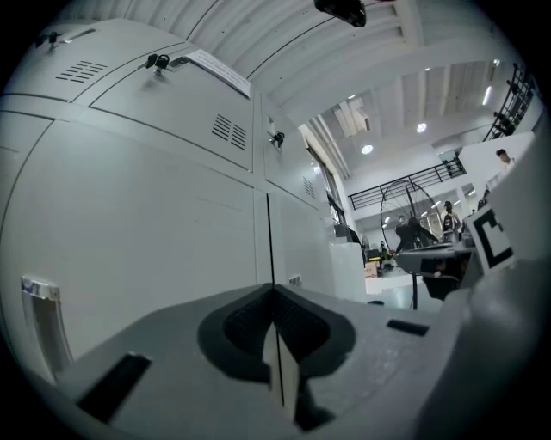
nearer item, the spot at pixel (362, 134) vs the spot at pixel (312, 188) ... spot at pixel (312, 188)
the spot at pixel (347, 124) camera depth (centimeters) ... 309.9
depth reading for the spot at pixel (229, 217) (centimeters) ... 15.8
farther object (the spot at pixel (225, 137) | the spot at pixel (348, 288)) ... spot at pixel (348, 288)
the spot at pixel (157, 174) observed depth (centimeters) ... 10.0
